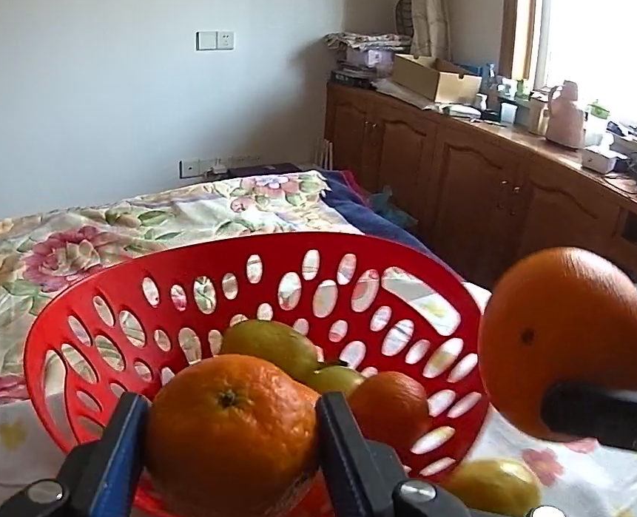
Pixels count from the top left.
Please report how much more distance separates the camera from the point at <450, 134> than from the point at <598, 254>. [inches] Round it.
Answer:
17 inches
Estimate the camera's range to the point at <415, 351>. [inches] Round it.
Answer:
11 inches
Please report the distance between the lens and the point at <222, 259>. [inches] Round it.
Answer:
13 inches
